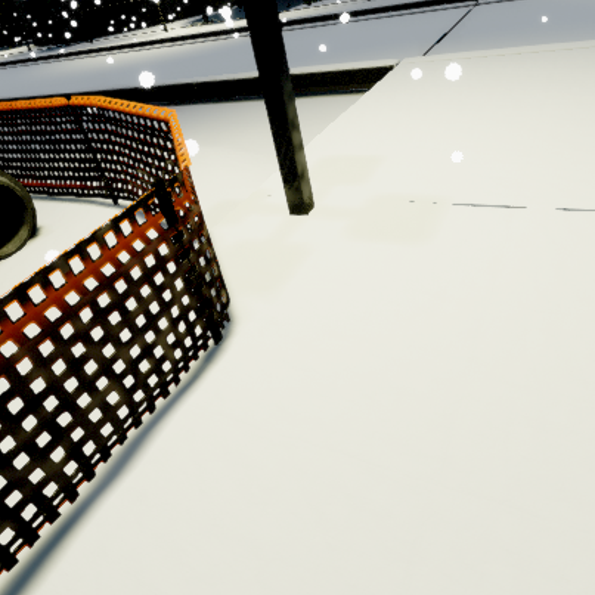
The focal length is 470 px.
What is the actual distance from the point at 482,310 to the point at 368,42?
11.0 metres

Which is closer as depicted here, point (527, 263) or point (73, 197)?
point (527, 263)

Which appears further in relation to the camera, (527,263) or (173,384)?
(527,263)

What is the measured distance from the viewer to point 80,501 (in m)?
2.30

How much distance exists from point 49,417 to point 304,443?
3.75 ft

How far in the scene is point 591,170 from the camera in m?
3.87

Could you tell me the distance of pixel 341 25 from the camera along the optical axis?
14654mm

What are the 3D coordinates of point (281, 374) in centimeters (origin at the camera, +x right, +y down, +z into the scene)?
(-9, 43, 270)

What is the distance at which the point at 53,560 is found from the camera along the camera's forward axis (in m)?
2.09

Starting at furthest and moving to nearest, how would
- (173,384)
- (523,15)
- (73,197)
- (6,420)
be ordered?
1. (523,15)
2. (73,197)
3. (173,384)
4. (6,420)

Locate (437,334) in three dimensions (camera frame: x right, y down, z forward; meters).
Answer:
(0.81, 0.21, 2.70)

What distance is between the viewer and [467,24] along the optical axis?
11.2 meters

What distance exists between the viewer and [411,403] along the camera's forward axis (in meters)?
2.36

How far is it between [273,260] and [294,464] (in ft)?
6.05

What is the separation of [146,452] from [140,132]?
307cm

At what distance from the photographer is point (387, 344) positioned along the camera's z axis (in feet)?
8.95

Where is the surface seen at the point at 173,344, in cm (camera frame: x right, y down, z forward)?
(-69, 26, 265)

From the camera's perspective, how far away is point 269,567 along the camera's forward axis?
1.89 meters

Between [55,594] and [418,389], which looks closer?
[55,594]

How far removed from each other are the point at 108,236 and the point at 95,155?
3.39ft

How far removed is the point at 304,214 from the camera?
165 inches

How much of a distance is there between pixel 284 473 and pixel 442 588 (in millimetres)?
794

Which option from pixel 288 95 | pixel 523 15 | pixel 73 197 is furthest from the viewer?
pixel 523 15
